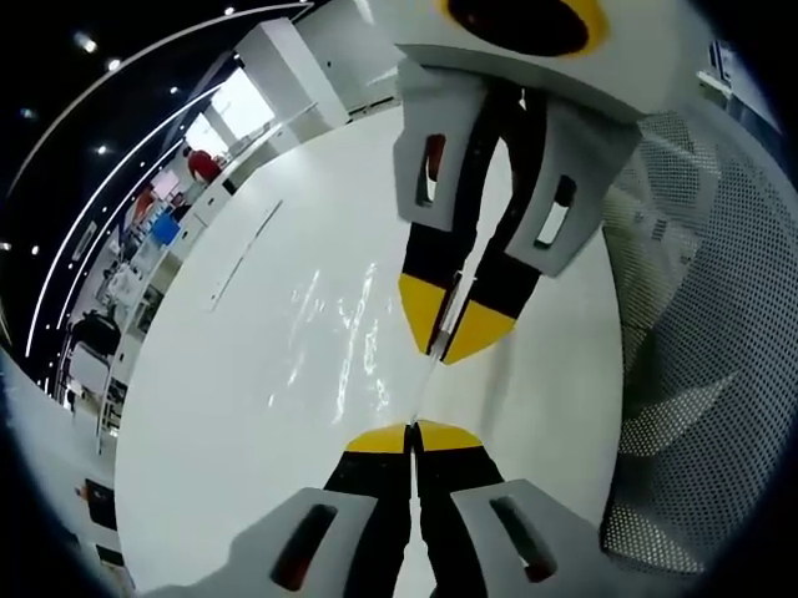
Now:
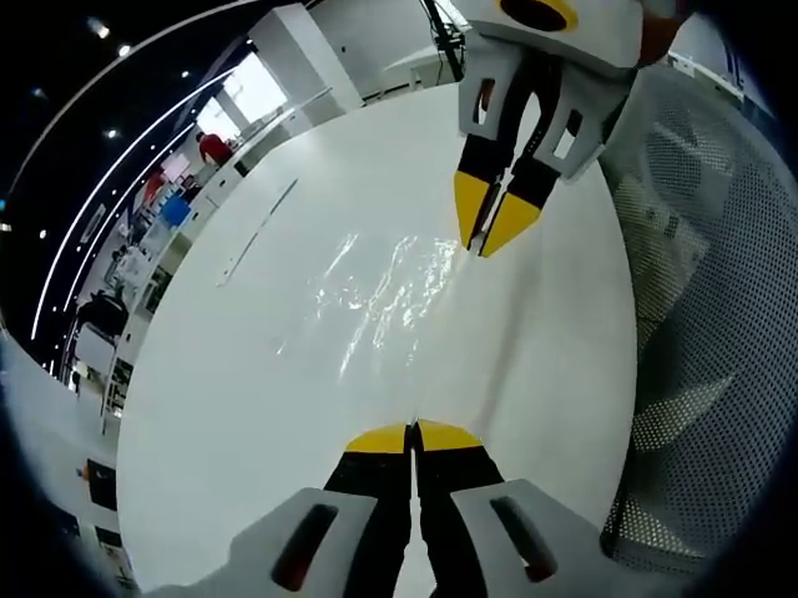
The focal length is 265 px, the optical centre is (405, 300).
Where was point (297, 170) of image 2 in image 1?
[282, 190]
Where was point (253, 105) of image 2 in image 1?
[241, 121]
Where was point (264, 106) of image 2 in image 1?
[252, 122]
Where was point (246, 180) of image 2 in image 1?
[233, 199]
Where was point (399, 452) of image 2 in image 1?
on the gripper
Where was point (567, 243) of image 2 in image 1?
hidden
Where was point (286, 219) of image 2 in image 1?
[271, 243]
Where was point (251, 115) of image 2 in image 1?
[238, 131]
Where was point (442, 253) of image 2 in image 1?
hidden
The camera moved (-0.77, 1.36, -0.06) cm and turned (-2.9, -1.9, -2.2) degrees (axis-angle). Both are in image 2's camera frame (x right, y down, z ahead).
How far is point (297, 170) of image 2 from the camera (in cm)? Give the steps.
Same point in image 1: (282, 190)
Lens distortion: too large to triangulate
Depth ≈ 58.4 cm
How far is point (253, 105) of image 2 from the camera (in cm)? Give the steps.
Same point in image 1: (241, 121)
Lens distortion: too large to triangulate
Depth ≈ 341.5 cm
